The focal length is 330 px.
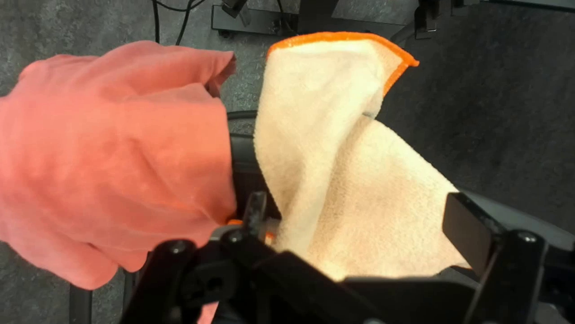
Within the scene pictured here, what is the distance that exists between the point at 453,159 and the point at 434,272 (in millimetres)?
1091

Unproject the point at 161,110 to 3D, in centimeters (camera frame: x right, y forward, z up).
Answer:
(-6.8, 17.6, 2.8)

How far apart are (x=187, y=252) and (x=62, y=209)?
12.8 centimetres

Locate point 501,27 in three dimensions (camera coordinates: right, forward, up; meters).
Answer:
(0.707, 1.095, 0.447)

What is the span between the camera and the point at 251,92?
3.729 feet

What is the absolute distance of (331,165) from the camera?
153 millimetres

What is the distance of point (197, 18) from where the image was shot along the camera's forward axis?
1090mm

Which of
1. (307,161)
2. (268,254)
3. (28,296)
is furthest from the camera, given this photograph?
(28,296)

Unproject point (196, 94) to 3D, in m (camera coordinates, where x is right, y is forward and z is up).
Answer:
(-0.058, 0.207, 0.043)

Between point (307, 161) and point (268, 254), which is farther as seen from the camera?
point (307, 161)

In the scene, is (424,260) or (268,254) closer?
(268,254)

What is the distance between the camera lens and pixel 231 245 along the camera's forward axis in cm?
11.1

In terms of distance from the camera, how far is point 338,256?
0.625 ft

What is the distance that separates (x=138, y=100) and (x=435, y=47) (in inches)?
44.99

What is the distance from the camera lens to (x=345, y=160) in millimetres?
176

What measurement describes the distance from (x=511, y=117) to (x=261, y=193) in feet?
4.18

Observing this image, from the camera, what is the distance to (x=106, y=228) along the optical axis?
0.692 ft

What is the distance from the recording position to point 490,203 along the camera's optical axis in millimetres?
198

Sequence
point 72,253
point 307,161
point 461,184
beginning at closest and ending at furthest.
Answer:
point 307,161 < point 72,253 < point 461,184

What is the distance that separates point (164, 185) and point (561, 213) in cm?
147.2

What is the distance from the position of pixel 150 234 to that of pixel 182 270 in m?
0.15

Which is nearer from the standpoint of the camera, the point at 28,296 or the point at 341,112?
the point at 341,112

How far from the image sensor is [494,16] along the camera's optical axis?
1.09m
